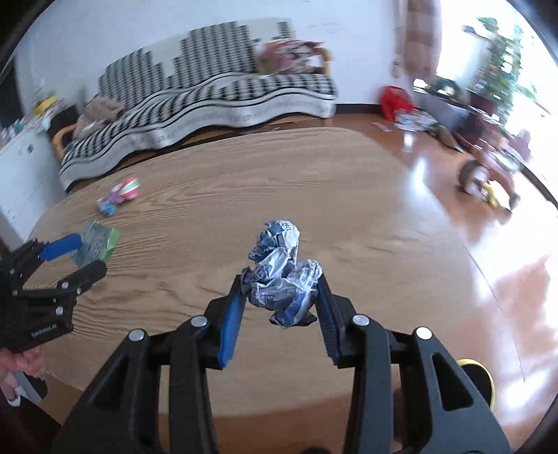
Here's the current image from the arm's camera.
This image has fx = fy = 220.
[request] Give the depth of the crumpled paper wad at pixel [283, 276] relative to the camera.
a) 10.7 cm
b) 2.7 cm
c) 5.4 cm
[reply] a)
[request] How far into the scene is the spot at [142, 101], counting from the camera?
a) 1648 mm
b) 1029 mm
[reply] b)
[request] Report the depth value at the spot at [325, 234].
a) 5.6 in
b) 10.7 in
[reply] b)
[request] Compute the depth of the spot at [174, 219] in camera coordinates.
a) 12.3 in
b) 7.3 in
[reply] a)
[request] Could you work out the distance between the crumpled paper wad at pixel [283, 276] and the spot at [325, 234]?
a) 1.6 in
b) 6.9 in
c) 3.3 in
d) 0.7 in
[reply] b)
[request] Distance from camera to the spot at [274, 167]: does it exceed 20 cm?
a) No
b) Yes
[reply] b)
